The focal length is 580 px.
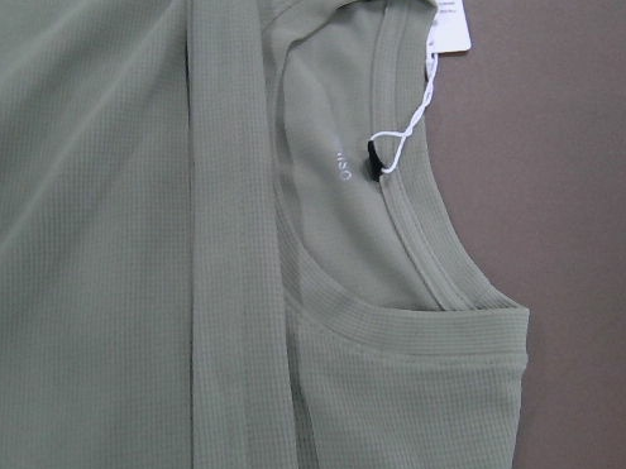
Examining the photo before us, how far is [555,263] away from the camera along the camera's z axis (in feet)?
0.862

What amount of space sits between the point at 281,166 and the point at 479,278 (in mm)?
102

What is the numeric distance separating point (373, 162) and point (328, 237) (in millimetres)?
42

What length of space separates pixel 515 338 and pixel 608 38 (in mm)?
169

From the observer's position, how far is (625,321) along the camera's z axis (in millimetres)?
255

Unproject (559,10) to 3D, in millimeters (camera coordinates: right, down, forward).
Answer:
(127, -116, 307)

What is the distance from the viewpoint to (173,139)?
27.1cm

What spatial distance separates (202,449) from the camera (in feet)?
0.746

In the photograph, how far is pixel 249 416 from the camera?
233mm

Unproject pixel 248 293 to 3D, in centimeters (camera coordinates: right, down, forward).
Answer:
(-2.8, 2.5, 24.9)

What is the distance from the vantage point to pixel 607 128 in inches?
11.24

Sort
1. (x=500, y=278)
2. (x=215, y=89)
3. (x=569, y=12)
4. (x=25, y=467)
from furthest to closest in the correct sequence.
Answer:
1. (x=569, y=12)
2. (x=215, y=89)
3. (x=500, y=278)
4. (x=25, y=467)

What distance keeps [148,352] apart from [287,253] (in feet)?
0.235

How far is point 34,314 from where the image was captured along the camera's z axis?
0.800 feet

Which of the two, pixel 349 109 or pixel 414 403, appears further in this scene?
pixel 349 109

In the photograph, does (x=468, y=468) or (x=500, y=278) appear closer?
(x=468, y=468)

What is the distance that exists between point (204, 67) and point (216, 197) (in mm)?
68

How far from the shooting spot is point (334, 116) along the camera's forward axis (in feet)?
0.910

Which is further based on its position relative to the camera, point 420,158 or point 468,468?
point 420,158

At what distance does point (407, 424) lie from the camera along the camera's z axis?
0.234 meters

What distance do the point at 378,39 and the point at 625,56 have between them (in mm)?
125

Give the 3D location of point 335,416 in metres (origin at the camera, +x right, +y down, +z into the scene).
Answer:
(0.009, 0.074, 0.235)

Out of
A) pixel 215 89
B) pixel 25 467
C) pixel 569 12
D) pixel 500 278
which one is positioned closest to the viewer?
pixel 25 467
